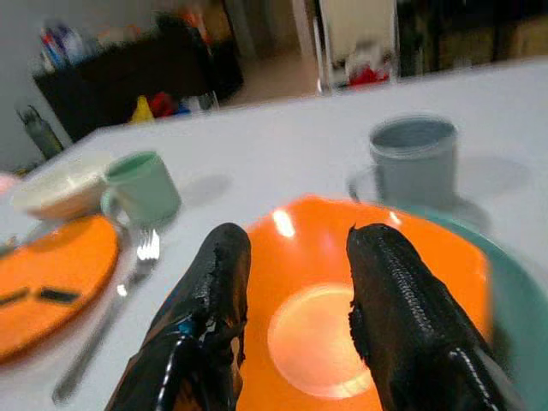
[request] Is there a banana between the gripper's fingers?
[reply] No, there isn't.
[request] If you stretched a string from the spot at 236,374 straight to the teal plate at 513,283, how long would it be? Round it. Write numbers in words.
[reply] Twenty-three centimetres.
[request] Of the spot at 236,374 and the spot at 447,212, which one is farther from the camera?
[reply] The spot at 447,212.
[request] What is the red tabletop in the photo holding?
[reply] The tabletop is white, not red, and it holds mugs, dishes and a fork.
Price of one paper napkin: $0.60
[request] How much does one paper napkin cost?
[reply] One paper napkin costs $0.60.
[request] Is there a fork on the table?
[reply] Yes, a fork is lying on the table.
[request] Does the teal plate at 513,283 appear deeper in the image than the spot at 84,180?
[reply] No.
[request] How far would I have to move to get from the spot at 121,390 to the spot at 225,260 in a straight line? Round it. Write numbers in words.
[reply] Three centimetres.
